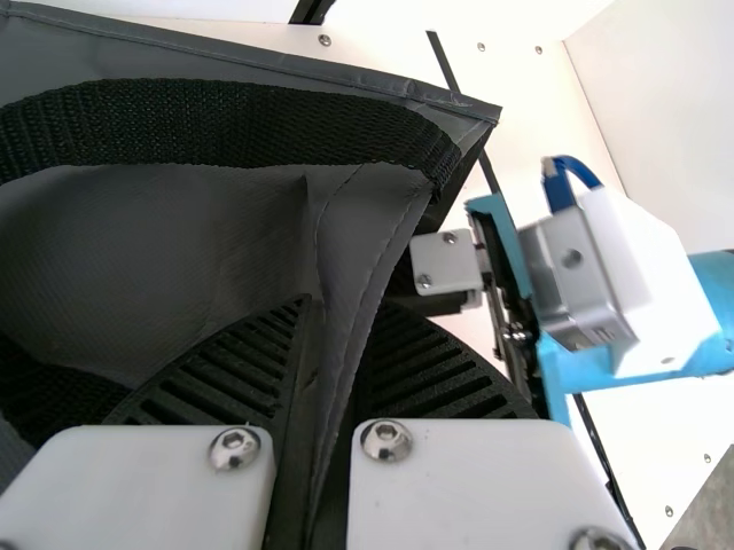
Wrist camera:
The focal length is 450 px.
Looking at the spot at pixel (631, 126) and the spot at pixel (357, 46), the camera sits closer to the spot at pixel (357, 46).
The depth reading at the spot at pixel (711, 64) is 606 mm.
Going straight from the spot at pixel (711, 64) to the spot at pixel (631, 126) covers 122 mm.
